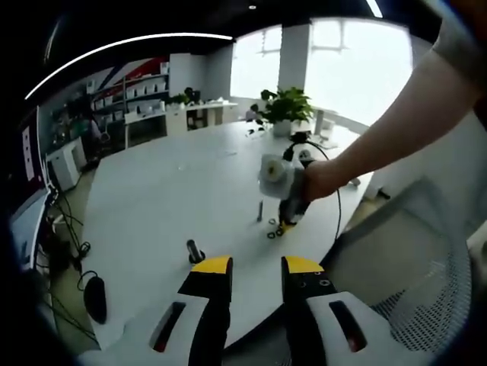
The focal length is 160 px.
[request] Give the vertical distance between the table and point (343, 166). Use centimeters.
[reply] 20.7
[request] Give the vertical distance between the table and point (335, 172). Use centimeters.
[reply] 19.5
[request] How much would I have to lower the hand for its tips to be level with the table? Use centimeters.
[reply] 18.6
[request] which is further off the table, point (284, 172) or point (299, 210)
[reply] point (284, 172)
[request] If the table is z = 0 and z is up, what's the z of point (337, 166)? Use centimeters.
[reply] 20.4
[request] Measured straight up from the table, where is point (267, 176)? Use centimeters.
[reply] 17.5
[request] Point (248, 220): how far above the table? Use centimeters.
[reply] 0.0
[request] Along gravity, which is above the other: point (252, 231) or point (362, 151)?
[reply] point (362, 151)
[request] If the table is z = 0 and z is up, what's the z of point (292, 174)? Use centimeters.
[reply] 17.8
